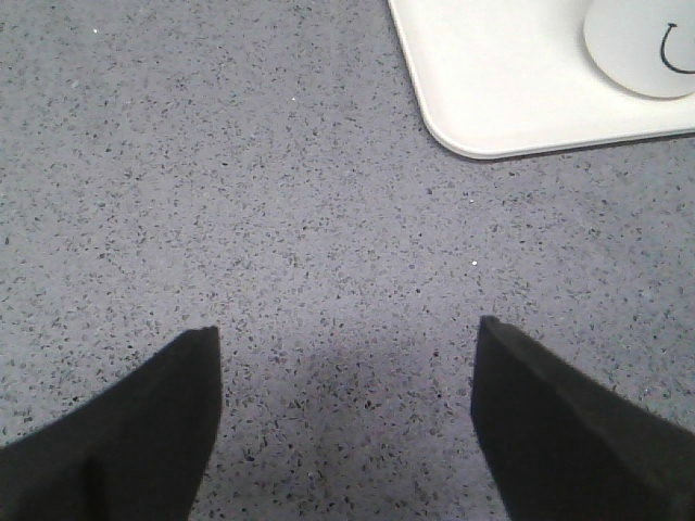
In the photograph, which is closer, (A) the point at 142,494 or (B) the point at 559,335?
(A) the point at 142,494

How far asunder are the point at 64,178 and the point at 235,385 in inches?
5.75

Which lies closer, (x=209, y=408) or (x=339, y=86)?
(x=209, y=408)

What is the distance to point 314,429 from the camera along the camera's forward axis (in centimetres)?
23.7

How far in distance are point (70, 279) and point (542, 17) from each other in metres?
0.328

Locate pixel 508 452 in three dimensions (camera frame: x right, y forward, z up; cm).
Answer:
(3.0, 9.9, -4.0)

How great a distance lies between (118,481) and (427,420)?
18.6 cm

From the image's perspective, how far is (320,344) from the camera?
0.253 m

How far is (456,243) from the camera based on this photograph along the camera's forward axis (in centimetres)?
28.2

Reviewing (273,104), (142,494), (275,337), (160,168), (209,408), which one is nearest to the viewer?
(142,494)

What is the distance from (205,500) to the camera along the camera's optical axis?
0.222 meters

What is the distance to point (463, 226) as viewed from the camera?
286 mm

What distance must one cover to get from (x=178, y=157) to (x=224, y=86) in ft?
0.183

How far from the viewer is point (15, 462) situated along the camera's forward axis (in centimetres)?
6.7

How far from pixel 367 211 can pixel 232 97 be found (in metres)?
0.108

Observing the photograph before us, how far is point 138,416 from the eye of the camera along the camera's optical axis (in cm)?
8.1

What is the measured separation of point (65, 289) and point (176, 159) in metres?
0.087

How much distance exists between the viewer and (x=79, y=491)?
67 mm

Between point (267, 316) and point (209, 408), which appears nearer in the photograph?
point (209, 408)

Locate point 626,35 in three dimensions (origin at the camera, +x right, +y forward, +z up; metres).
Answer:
(0.169, 0.326, 0.122)

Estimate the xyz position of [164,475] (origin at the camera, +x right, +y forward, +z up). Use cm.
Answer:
(-3.0, 8.9, -4.0)

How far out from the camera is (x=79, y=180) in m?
0.285

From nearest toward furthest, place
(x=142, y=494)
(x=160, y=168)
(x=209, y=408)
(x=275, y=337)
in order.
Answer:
(x=142, y=494)
(x=209, y=408)
(x=275, y=337)
(x=160, y=168)
